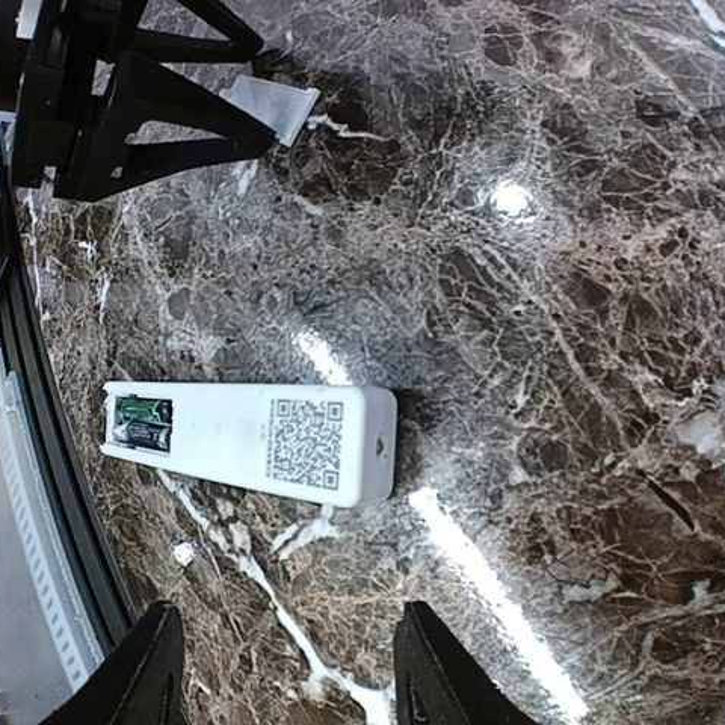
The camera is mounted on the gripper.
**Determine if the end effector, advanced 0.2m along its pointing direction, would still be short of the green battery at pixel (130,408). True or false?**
False.

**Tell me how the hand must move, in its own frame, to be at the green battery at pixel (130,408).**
Left 0.071m, down 0.027m, forward 0.130m.

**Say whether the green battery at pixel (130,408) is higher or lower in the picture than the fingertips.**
Higher.

